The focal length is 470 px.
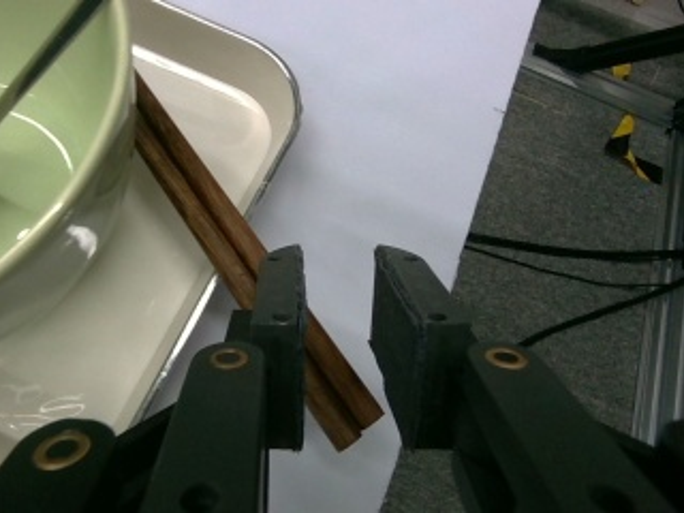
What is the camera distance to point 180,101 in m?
0.157

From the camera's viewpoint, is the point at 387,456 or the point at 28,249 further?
the point at 387,456

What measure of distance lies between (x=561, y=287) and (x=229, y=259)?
0.903m

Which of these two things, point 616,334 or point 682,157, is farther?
point 682,157

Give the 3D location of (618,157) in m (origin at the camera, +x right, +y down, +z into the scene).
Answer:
(0.585, -0.212, 1.042)

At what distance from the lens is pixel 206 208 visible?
0.127 meters

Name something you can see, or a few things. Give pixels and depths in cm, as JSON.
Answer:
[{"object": "small tray", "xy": [259, 73], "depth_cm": 15.5}, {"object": "chopsticks", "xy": [210, 214], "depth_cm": 12.5}]

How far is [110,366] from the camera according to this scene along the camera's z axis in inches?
4.81

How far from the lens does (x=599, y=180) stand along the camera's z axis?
3.310 ft

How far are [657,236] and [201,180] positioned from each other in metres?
1.085

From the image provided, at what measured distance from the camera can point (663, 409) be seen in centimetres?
85.5

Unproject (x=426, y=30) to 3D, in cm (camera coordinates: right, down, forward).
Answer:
(3.4, -9.2, 19.3)

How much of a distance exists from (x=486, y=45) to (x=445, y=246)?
95 mm

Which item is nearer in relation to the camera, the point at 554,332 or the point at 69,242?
the point at 69,242

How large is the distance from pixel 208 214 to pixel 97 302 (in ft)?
0.138

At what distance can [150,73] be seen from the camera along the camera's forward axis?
0.159m

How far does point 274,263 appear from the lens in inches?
3.65

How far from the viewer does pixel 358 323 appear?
14.3 centimetres
